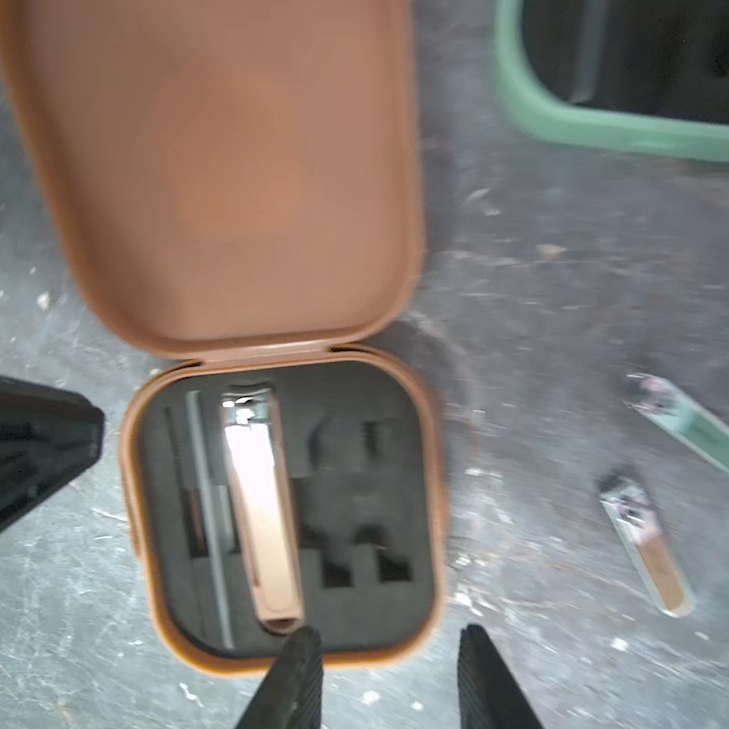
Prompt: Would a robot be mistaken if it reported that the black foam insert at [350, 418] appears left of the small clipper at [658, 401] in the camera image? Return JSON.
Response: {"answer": "no"}

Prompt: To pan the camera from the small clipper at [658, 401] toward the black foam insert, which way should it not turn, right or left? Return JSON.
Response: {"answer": "right"}

